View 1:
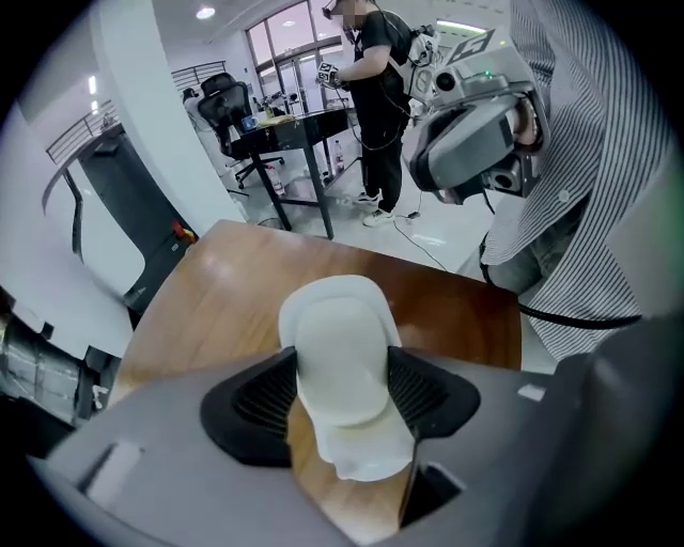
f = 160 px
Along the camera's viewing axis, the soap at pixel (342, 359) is 3.6 inches out.
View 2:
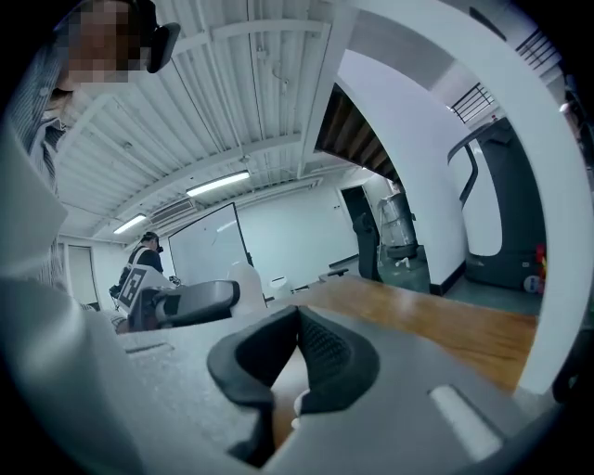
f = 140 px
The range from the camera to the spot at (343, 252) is 142.1 inches.
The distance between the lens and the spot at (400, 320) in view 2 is 12.5 inches.
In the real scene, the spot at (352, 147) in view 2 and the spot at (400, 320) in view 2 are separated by 109.8 inches, point to point.
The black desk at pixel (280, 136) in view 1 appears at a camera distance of 26.2 inches.
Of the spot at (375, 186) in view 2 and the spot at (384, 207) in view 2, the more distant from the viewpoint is the spot at (375, 186) in view 2.
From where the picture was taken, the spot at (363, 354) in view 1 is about 3.6 inches away.
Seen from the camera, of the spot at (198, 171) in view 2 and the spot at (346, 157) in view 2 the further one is the spot at (346, 157) in view 2.
